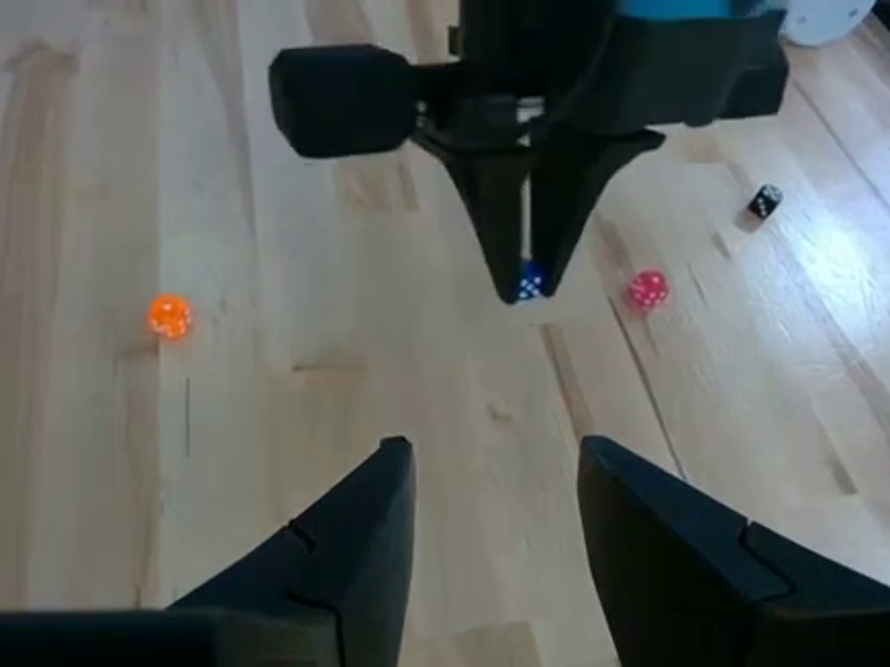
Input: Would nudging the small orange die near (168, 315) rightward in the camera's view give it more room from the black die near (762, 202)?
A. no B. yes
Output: A
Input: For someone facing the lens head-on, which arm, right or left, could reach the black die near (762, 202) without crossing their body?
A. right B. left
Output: B
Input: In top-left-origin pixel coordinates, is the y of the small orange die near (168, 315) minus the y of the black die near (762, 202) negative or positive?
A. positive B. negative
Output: A
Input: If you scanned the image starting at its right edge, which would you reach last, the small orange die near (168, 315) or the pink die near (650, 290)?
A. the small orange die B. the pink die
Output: A
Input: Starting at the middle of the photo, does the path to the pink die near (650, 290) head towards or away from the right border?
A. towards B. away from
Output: A
